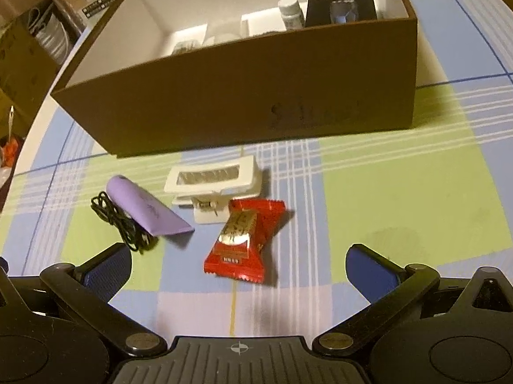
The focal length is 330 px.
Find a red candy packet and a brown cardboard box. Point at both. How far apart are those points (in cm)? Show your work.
Red candy packet: pixel (233, 257), depth ≈ 23.9 cm
Brown cardboard box: pixel (348, 78), depth ≈ 23.1 cm
Offset across the image ≈ 15.9 cm
Depth offset = 23.9 - 23.1 = 0.8 cm
Straight-line distance = sqrt(offset across the image^2 + depth offset^2) = sqrt(15.9^2 + 0.8^2) = 15.9 cm
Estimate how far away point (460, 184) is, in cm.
22.3
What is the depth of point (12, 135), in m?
0.99
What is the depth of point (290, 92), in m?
0.26
